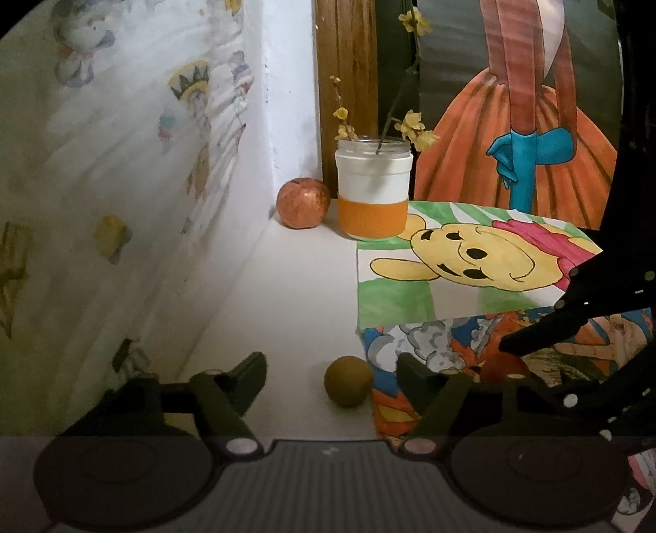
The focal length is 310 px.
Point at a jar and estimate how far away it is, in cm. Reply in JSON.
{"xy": [372, 189], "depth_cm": 28.9}
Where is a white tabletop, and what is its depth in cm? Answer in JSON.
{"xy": [295, 295], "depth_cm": 24.4}
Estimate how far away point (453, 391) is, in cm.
8.7
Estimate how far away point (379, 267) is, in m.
0.280
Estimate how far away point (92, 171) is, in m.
0.079
